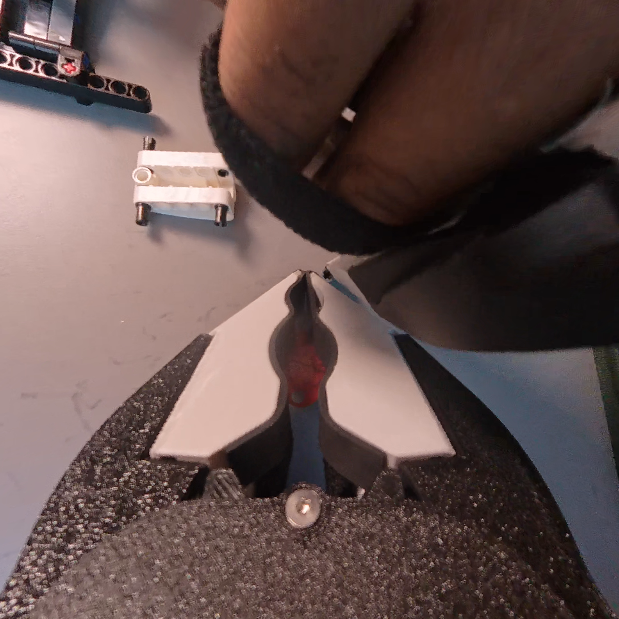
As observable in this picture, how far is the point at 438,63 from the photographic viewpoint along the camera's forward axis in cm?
3.6

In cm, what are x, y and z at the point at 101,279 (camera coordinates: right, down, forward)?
(-8.3, -1.2, 12.7)

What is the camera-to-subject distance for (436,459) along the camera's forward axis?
6.4cm

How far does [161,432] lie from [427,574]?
0.055m

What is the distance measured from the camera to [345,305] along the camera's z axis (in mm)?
111

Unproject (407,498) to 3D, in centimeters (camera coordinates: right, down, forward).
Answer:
(1.9, 3.6, 5.9)

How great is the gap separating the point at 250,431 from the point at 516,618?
0.050 metres

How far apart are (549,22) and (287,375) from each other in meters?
0.130

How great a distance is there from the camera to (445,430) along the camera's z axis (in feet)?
0.226

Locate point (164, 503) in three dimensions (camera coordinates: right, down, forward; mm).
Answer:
(-26, 35, 57)

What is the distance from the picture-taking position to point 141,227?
0.136 metres

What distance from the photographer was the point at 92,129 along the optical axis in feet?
0.453

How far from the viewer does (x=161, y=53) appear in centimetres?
15.6

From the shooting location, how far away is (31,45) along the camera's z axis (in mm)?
123

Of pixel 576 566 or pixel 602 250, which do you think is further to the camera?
pixel 576 566

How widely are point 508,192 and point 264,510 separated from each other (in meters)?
0.059

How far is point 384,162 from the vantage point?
4.6 centimetres

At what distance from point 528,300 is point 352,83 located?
0.036 meters
